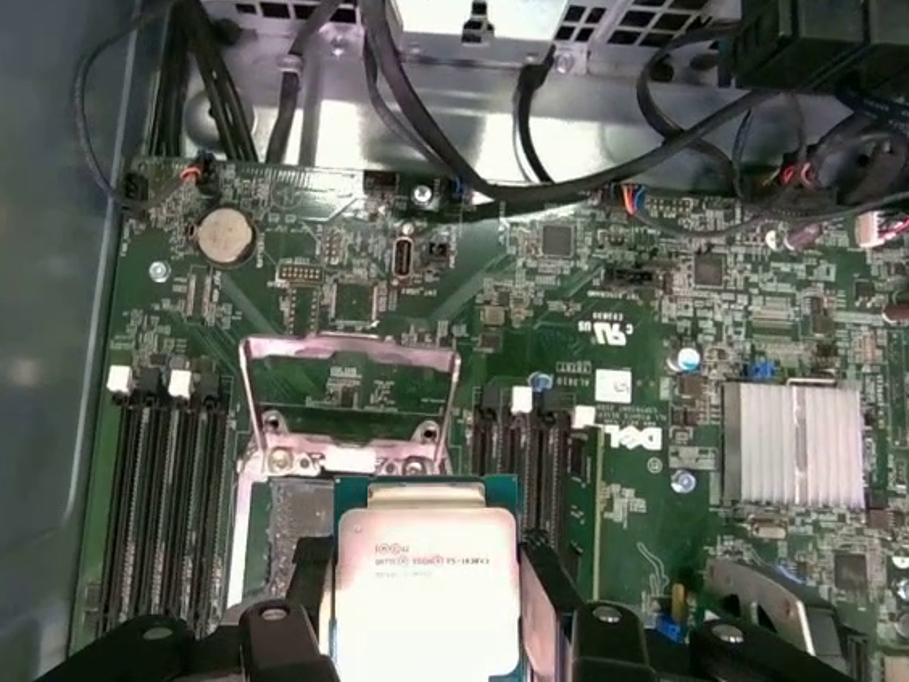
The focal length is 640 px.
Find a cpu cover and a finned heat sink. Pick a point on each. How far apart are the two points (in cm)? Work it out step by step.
Cpu cover: pixel (348, 347), depth ~ 23.3 cm
Finned heat sink: pixel (793, 447), depth ~ 22.0 cm
Difference across the image ~ 15.9 cm
Depth difference = 23.3 - 22.0 = 1.3 cm
Total distance = sqrt(difference across the image**2 + depth difference**2) = sqrt(15.9**2 + 1.3**2) = 16.0 cm
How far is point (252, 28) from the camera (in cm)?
26.4
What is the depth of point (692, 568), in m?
0.225
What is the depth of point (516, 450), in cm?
22.5
